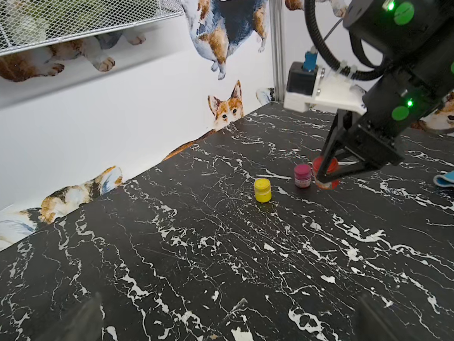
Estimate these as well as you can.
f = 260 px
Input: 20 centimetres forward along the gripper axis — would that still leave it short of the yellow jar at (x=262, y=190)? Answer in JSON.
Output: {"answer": true}
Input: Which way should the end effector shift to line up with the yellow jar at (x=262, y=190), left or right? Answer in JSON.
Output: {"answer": "right"}
